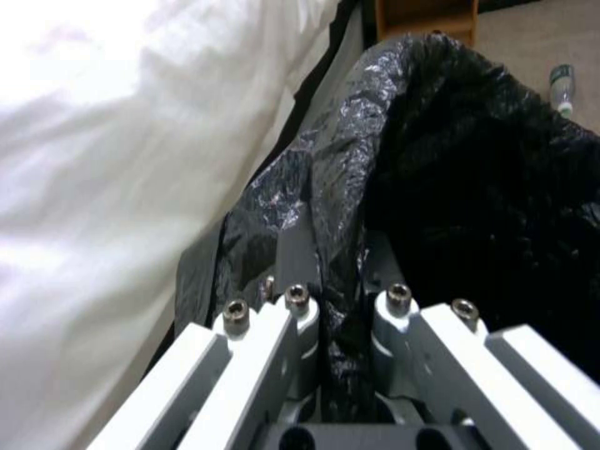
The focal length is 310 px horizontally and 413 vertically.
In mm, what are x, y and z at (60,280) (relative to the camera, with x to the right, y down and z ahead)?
(-191, 36, 242)

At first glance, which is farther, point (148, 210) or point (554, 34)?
point (554, 34)

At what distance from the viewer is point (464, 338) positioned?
79mm

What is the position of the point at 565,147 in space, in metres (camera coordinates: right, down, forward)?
(0.138, -0.028, 0.156)

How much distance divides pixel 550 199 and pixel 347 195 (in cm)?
13.5

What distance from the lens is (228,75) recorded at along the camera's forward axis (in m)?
0.401

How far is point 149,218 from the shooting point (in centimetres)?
30.2

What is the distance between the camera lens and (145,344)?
1.013 feet

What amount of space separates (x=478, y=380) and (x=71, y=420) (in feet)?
1.004

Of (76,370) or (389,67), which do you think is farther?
(76,370)

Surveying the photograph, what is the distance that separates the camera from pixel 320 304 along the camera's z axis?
0.347 feet

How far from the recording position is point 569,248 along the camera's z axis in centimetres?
17.2

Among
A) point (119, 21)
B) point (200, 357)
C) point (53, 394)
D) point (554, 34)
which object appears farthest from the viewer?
point (554, 34)

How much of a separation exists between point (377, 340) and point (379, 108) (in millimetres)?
69

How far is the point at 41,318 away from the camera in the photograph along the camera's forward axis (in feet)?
0.760

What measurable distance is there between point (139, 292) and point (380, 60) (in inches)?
10.54

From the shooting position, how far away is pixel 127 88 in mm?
287

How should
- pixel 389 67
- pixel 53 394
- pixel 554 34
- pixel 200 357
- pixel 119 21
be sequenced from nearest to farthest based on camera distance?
pixel 200 357 → pixel 389 67 → pixel 53 394 → pixel 119 21 → pixel 554 34

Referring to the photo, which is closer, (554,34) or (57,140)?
(57,140)

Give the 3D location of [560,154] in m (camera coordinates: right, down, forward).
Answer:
(0.136, -0.026, 0.157)

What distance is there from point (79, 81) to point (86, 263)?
11.8cm

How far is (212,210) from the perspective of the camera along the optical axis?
14.66 inches

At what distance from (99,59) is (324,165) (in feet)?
0.858
